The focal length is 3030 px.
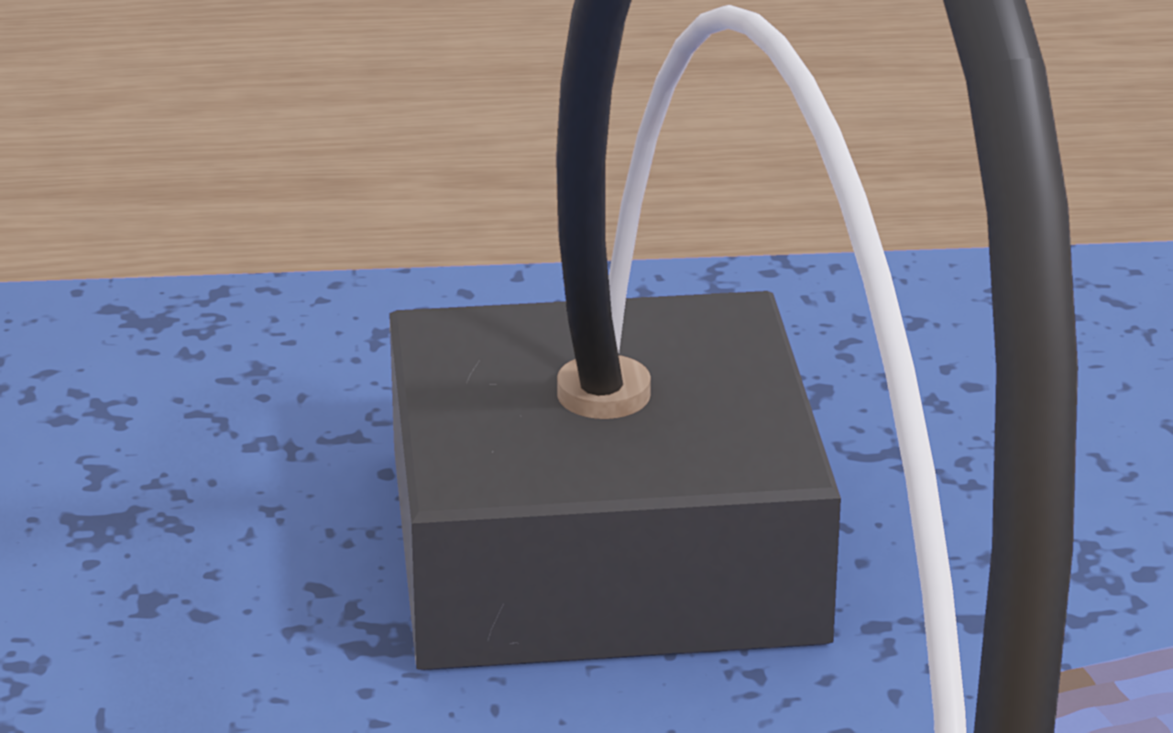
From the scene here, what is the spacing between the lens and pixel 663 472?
0.748 metres

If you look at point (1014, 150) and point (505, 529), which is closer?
point (1014, 150)

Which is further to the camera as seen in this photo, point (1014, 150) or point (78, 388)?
point (78, 388)

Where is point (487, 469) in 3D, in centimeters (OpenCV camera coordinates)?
(-2.5, 2.6, 74.9)

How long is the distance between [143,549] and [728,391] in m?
0.161

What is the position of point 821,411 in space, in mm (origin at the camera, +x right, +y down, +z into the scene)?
(67, 13, 863)

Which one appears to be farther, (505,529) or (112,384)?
(112,384)

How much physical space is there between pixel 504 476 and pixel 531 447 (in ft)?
0.049

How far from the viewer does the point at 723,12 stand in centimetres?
67.3

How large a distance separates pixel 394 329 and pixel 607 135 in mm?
159

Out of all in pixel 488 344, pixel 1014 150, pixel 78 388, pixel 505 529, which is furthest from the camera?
pixel 78 388

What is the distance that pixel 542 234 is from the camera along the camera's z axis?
9.377 ft

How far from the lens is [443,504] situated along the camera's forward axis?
0.735 metres

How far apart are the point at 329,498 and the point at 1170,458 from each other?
0.766ft

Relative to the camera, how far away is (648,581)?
0.748 metres

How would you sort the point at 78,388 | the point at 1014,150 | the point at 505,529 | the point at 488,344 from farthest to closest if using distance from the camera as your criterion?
the point at 78,388
the point at 488,344
the point at 505,529
the point at 1014,150

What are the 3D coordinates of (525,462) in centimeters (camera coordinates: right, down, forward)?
(-1.5, 2.4, 75.2)

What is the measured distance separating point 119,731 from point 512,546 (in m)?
0.106

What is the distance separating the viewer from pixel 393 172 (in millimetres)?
2967

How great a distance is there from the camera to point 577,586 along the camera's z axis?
74.6cm

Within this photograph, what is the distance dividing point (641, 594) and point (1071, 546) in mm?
339

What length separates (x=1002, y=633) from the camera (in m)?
0.417

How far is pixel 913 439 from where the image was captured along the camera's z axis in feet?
1.708
